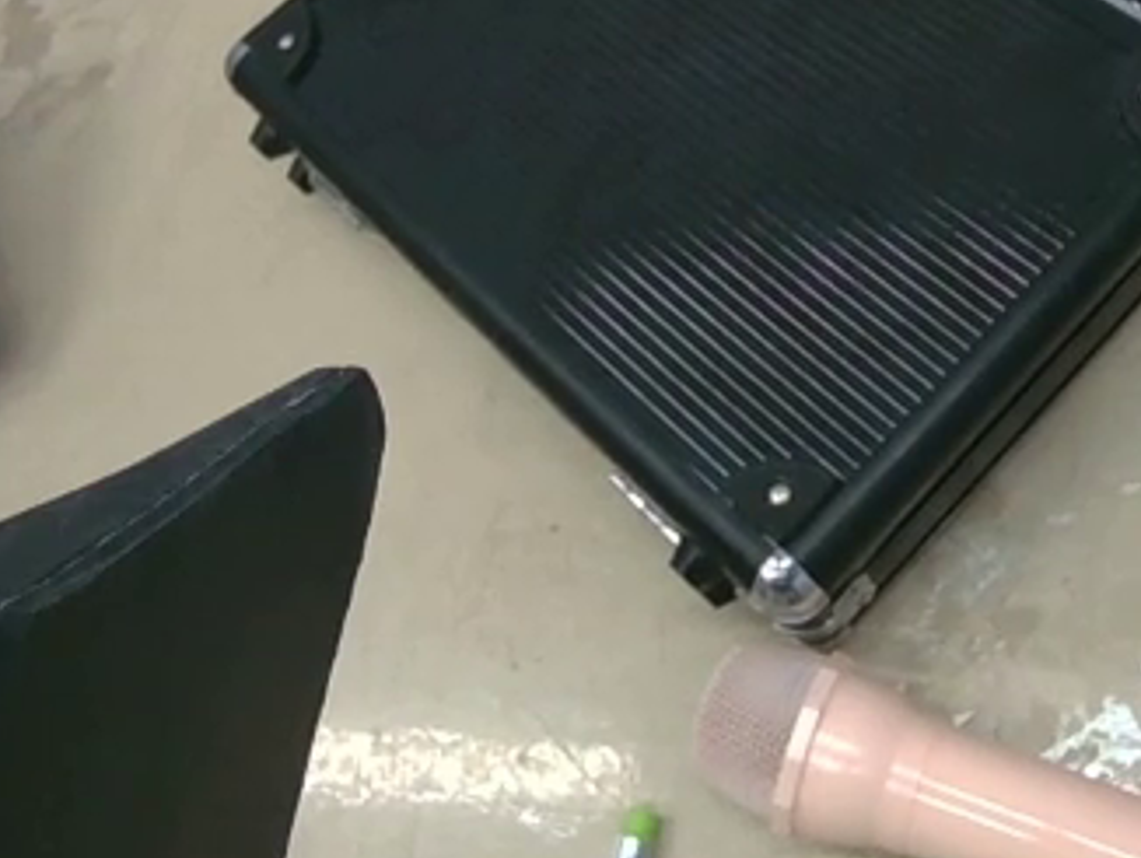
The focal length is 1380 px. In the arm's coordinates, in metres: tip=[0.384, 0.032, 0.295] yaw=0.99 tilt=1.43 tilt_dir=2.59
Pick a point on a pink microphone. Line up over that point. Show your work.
Pink microphone: pixel (806, 744)
Going straight down, the gripper lands at: (989, 785)
Offset right in the picture ≈ -0.045 m
Offset up in the picture ≈ 0.010 m
Picture right, in the arm's axes = (cos(yaw), sin(yaw)) = (cos(0.99), sin(0.99)) = (0.549, 0.836)
Picture up, in the arm's axes = (-sin(yaw), cos(yaw)) = (-0.836, 0.549)
Move = offset right · picture right + offset up · picture up = -0.045 · (0.549, 0.836) + 0.010 · (-0.836, 0.549) = (-0.033, -0.032) m
Goal = tip + move = (0.384, 0.032) + (-0.033, -0.032) = (0.351, 0.000) m
Distance to move = √((-0.033)² + (-0.032)²) = 0.046 m
Already lined up (within 0.02 m)? 0.046 ≥ 0.02, so no
